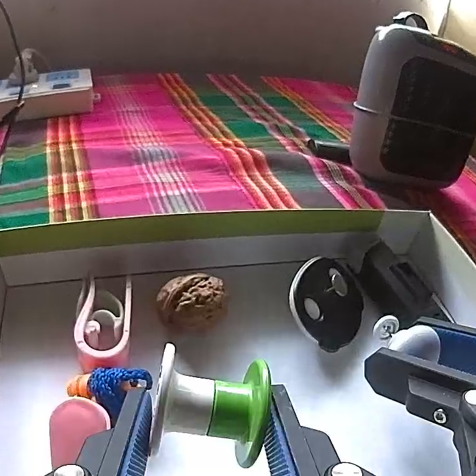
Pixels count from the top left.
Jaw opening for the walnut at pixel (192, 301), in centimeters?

around 2.9 centimeters

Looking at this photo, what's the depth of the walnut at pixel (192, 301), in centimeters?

around 15.7 centimeters

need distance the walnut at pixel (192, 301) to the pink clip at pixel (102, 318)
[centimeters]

around 3.7 centimeters

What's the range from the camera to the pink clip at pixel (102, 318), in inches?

around 6.2 inches

